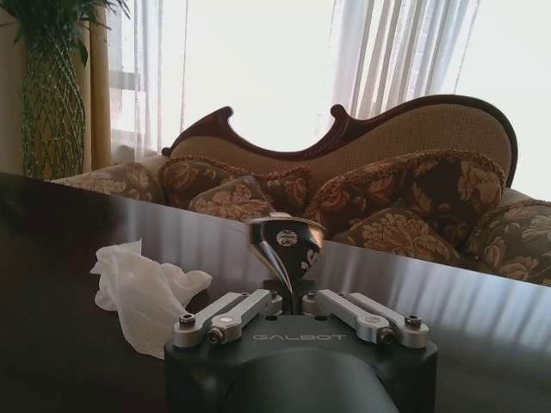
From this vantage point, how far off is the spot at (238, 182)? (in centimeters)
143.9 cm
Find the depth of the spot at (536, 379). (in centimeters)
24.0 cm
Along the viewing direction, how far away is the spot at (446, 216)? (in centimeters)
125.1 cm
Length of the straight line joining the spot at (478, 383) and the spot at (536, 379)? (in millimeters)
50 mm
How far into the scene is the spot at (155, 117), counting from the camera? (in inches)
94.2 in
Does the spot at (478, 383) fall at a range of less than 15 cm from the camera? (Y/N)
N
